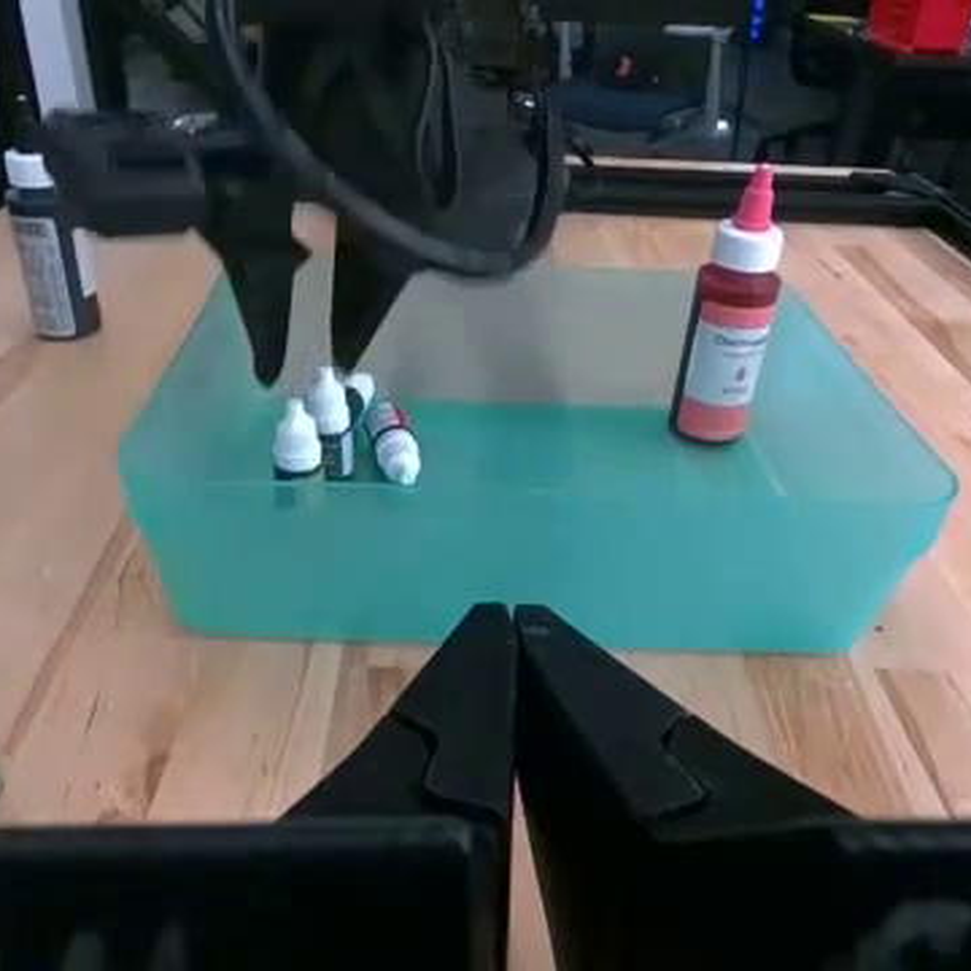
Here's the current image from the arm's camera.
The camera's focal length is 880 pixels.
Can I get the width of the taller red bottle?
a: 33 mm
b: 17 mm
-> a
Measure longest side of the taller red bottle.
a: 68 mm
b: 209 mm
c: 119 mm
-> c
